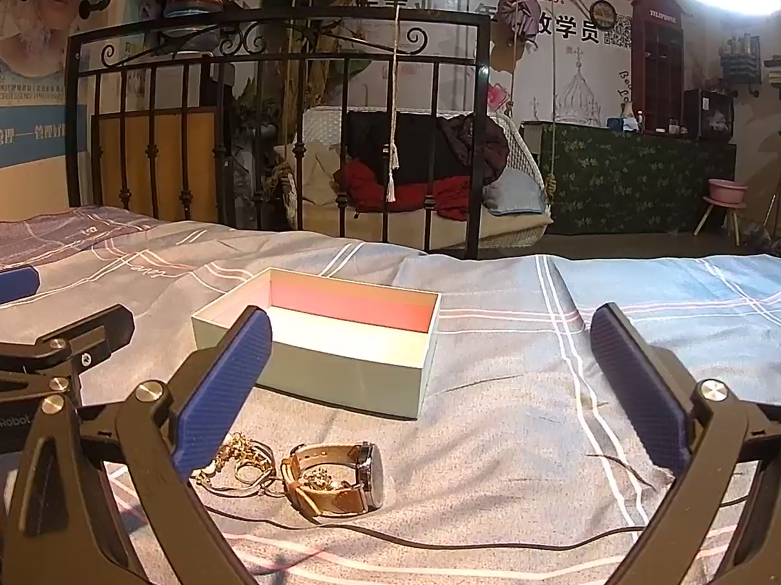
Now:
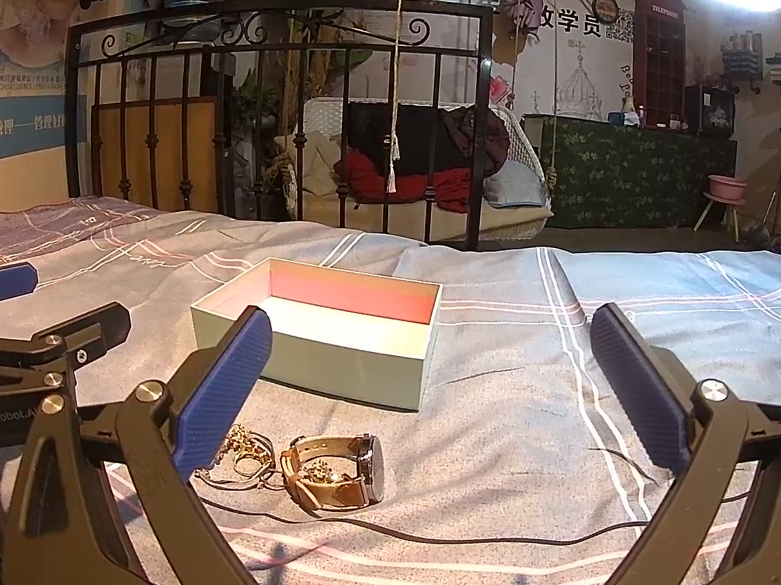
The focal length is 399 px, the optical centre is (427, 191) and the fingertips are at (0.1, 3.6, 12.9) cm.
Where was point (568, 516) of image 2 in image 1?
[566, 522]
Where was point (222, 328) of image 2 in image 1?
[222, 332]
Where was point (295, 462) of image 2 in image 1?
[295, 470]
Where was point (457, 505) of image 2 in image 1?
[455, 512]
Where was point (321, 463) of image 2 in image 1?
[321, 471]
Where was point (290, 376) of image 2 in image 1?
[290, 385]
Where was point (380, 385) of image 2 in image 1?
[380, 394]
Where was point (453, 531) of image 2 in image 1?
[452, 537]
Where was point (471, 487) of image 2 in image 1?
[469, 494]
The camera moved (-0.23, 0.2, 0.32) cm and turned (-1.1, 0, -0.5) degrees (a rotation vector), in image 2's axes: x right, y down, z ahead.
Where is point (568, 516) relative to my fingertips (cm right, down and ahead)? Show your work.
In image 1: (566, 522)
Lens distortion: too large to triangulate
Depth by eye ≈ 15.1 cm
Right of the camera ≈ 7.6 cm
Down from the camera ≈ 17.6 cm
From the fingertips = (right, down, depth) − fingertips = (7.6, 17.6, 15.1) − (0.1, 3.6, 12.9) = (7.5, 14.0, 2.2) cm
Is that point where the fingertips would close? no
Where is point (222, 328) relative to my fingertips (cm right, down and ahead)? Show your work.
In image 1: (222, 332)
Lens distortion: too large to triangulate
Depth by eye ≈ 27.4 cm
Right of the camera ≈ -16.3 cm
Down from the camera ≈ 10.9 cm
From the fingertips = (right, down, depth) − fingertips = (-16.3, 10.9, 27.4) − (0.1, 3.6, 12.9) = (-16.4, 7.3, 14.5) cm
Is that point where the fingertips would close? no
